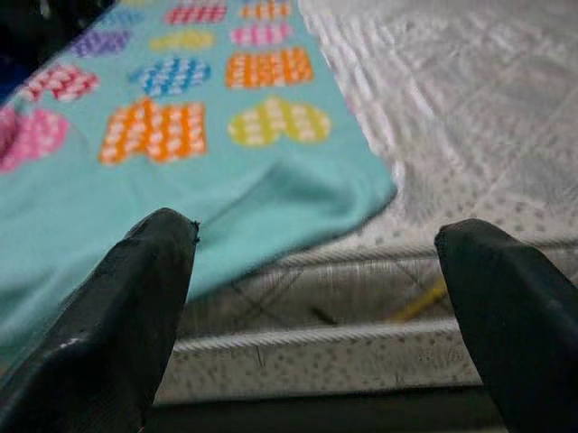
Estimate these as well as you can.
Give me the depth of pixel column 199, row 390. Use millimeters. 407 millimeters, roughly.
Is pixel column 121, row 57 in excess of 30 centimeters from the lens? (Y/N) Y.
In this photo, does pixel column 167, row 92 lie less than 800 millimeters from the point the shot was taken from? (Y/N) Y.
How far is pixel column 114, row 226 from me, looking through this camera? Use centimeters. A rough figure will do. It's 34 centimeters away.
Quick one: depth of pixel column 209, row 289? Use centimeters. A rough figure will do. 29 centimeters.
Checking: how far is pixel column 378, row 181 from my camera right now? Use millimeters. I'd estimate 369 millimeters.
